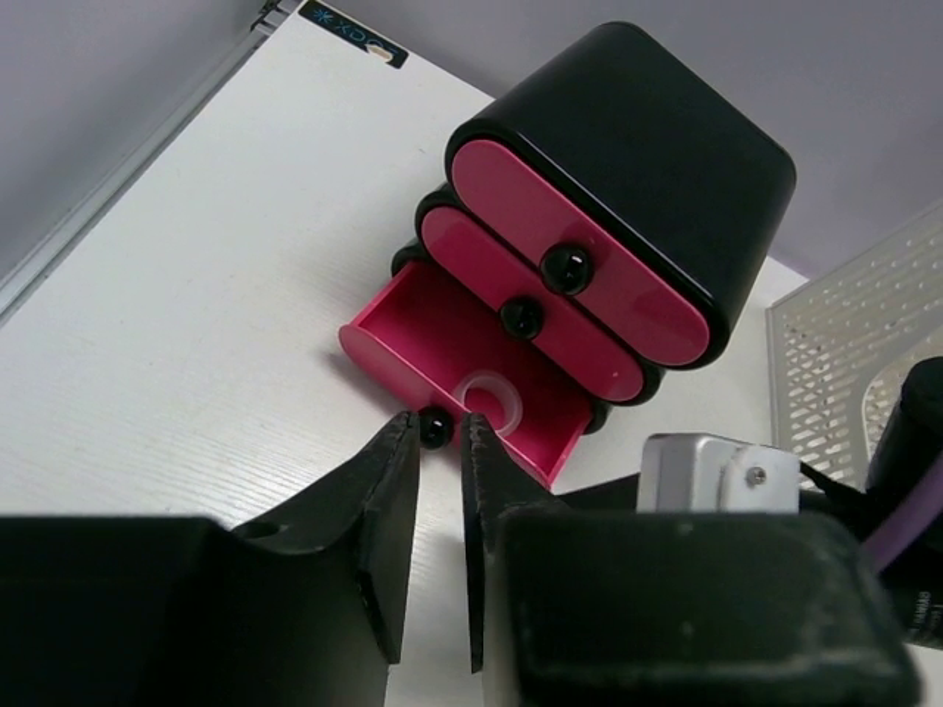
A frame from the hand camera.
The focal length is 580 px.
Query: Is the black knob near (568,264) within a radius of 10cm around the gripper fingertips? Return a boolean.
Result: False
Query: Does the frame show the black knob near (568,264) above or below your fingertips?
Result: Above
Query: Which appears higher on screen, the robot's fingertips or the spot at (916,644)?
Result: The robot's fingertips
